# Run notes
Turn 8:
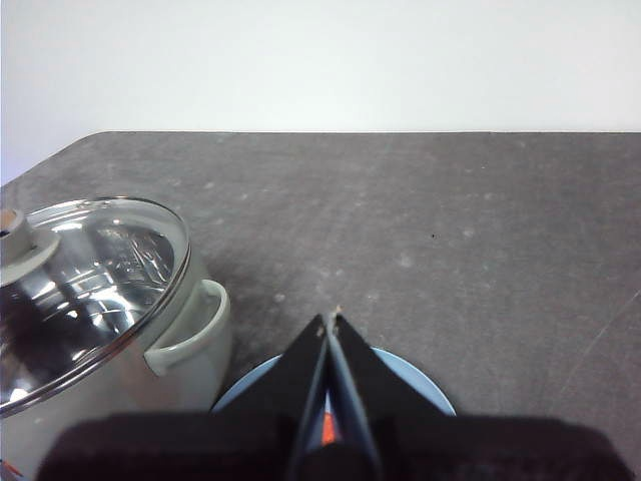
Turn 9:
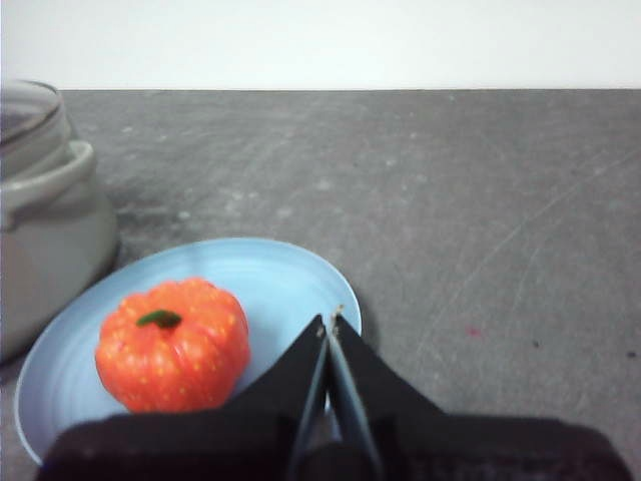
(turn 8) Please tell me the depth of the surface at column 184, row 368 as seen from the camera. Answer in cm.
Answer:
I'd estimate 31.6 cm.
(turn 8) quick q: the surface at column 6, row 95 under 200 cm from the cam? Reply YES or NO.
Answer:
YES.
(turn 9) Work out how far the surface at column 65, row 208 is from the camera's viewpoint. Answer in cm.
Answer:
About 29.1 cm from the camera.
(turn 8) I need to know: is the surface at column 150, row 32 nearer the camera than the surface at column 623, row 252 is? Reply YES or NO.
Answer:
NO.
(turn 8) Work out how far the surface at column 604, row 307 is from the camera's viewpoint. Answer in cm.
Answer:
41.3 cm from the camera.
